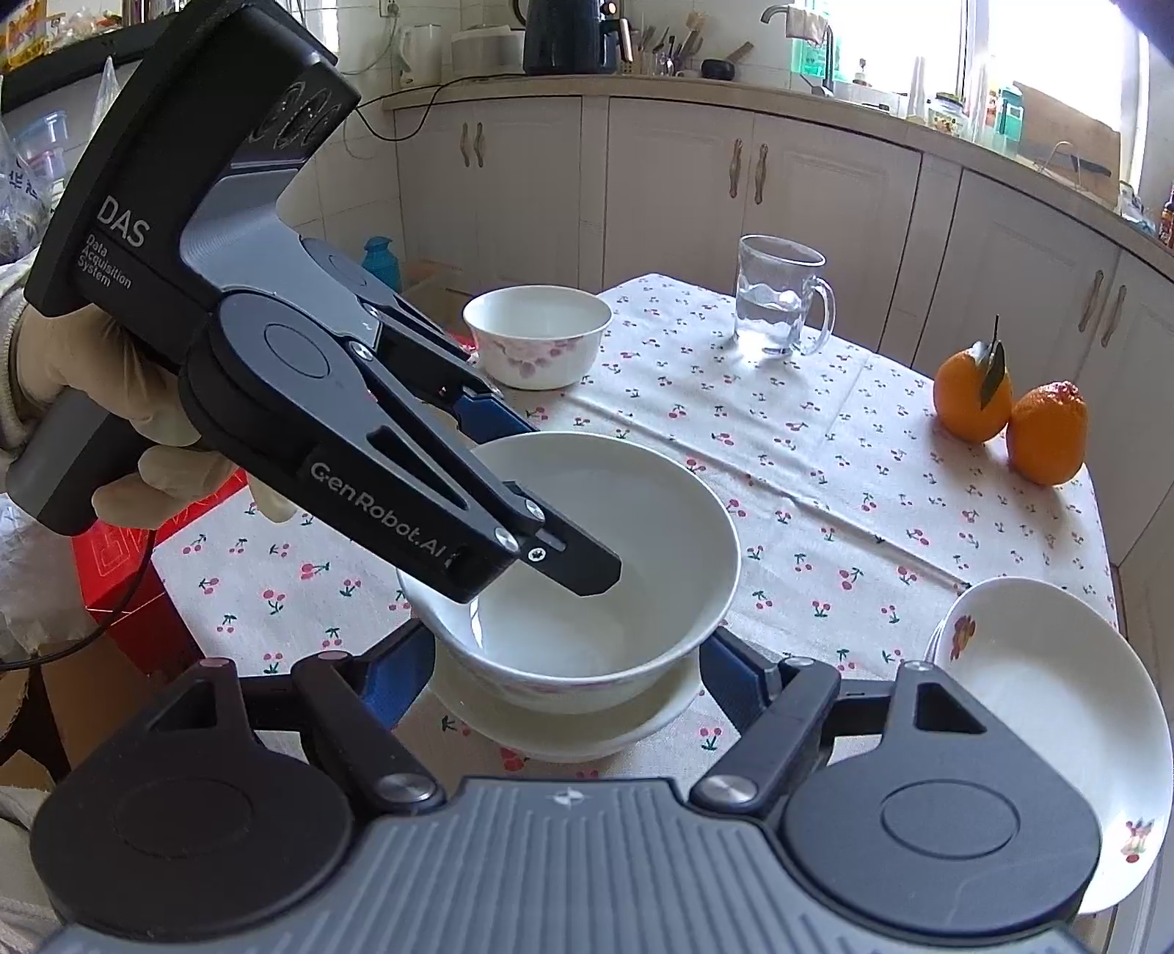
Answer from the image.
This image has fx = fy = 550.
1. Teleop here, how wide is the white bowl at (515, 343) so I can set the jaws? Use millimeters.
88 millimeters
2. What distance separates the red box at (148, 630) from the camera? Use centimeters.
30.8 centimeters
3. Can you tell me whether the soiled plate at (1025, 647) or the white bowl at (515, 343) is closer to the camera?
the soiled plate
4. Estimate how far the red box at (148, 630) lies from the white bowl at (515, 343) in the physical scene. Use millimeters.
343 millimeters
